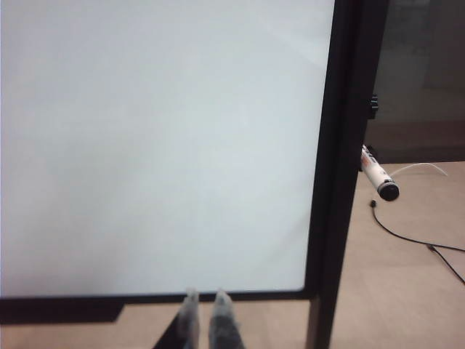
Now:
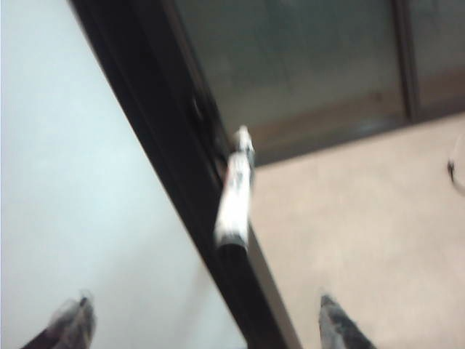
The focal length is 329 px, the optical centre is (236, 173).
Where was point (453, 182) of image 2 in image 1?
[374, 216]
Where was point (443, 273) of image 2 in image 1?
[360, 285]
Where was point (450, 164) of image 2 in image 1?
[373, 201]
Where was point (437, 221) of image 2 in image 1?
[358, 243]
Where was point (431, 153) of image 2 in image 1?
[359, 188]
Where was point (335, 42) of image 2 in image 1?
hidden
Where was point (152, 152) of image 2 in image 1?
[328, 125]
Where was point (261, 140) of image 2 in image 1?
hidden
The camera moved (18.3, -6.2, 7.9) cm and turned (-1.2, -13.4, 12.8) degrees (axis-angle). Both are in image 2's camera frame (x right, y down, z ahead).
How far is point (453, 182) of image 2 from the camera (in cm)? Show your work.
Match in image 1: (374, 216)
Lens distortion: small
Without the rotation = (374, 216) rotated by (1.2, 13.4, -12.8) degrees = (482, 169)
Shift in x = 482 - 453 = 29 px
Pixels from centre = 482 - 236 = 246 px
Depth = (focal length * move right - pixels from centre * move ahead) / shift = (329 * 18.3 - 246 * 7.9) / 29 = (6020.7 - 1943.4) / 29 = 4077.3 / 29 = 140.6 cm
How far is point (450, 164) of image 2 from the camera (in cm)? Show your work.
Match in image 1: (373, 201)
Lens distortion: small
Without the rotation = (373, 201) rotated by (1.2, 13.4, -12.8) degrees = (477, 153)
Shift in x = 477 - 450 = 27 px
Pixels from centre = 477 - 236 = 241 px
Depth = (focal length * move right - pixels from centre * move ahead) / shift = (329 * 18.3 - 241 * 7.9) / 27 = (6020.7 - 1903.9) / 27 = 4116.8 / 27 = 152.5 cm
